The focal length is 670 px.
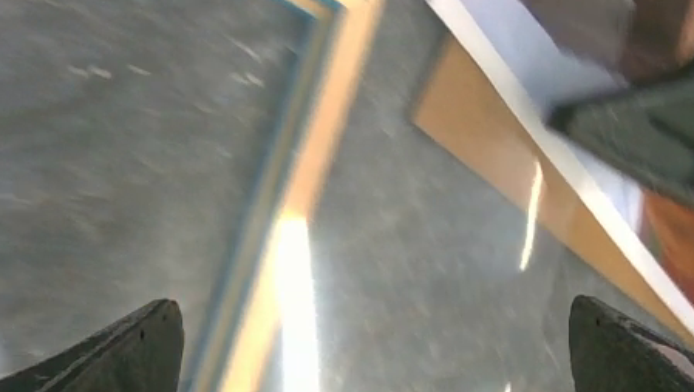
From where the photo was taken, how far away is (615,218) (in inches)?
15.62

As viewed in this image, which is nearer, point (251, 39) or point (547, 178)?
point (251, 39)

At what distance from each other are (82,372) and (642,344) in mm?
89

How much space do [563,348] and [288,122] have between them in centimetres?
21.3

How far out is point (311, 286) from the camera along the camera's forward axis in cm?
29.6

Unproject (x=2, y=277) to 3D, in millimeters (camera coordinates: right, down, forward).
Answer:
(-119, 28, 235)

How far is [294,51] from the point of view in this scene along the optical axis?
29.2 cm

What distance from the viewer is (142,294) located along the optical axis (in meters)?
0.26

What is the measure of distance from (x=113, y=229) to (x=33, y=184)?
31mm

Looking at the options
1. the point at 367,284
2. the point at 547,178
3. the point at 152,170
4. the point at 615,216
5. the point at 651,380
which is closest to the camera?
the point at 651,380

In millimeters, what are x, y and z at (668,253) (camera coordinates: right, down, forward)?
(212, 38, 426)

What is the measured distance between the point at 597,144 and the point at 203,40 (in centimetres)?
17.8

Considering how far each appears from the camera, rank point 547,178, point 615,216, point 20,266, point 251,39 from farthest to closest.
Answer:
point 615,216 > point 547,178 > point 251,39 > point 20,266

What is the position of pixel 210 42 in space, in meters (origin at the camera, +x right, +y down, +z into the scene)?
(-0.054, -0.061, 0.273)

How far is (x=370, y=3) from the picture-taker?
289 millimetres

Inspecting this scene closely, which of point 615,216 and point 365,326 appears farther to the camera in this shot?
point 615,216

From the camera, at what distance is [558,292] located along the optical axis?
1.237 feet

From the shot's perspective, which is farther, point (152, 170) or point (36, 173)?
point (152, 170)

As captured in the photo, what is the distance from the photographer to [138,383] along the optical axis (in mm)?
122

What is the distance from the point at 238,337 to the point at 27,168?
103mm

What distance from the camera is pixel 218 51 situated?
275 millimetres

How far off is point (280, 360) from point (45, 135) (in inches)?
5.10

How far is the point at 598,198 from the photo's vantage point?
389 mm
